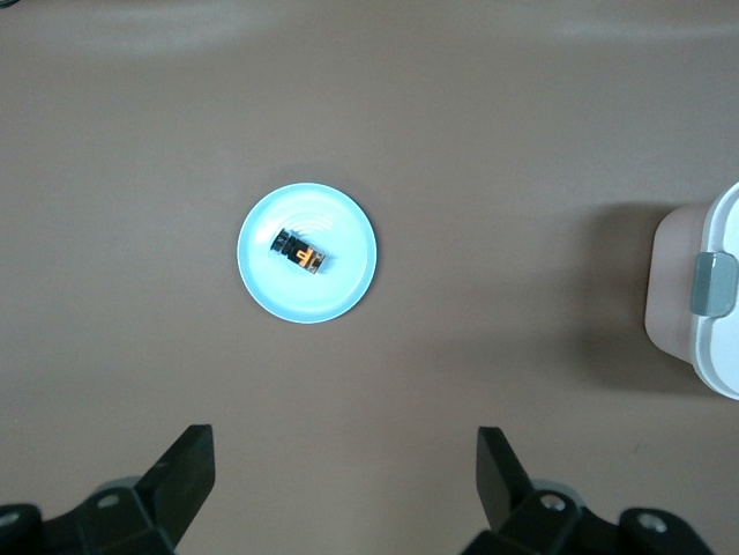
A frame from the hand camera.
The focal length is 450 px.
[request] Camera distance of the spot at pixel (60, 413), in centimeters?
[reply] 63.2
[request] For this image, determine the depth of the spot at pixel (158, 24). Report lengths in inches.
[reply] 23.3
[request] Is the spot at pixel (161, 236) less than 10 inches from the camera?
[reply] No
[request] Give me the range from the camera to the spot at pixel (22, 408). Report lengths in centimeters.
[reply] 63.3
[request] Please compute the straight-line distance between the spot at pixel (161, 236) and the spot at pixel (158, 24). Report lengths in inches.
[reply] 11.1
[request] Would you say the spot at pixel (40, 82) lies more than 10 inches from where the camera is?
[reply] Yes
